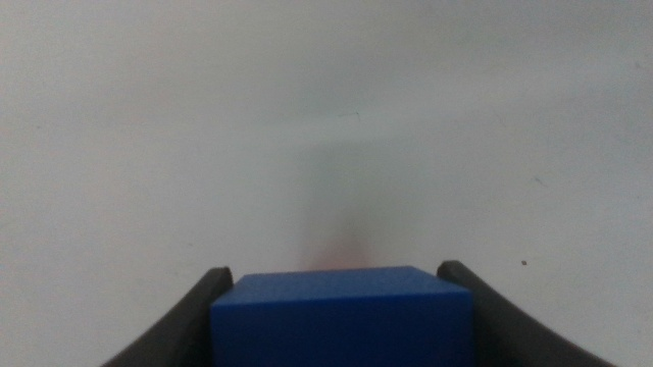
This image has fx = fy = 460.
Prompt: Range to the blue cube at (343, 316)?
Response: About 10.6 cm

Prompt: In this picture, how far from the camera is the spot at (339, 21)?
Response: About 35.3 cm

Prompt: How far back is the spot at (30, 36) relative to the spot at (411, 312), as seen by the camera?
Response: About 23.0 cm

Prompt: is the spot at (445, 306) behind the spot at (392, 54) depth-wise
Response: No

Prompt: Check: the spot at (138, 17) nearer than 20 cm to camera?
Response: No

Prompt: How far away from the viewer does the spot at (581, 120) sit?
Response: About 33.8 cm

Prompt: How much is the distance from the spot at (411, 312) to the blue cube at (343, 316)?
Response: About 1.7 cm

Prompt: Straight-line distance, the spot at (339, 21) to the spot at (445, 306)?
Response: About 28.8 cm

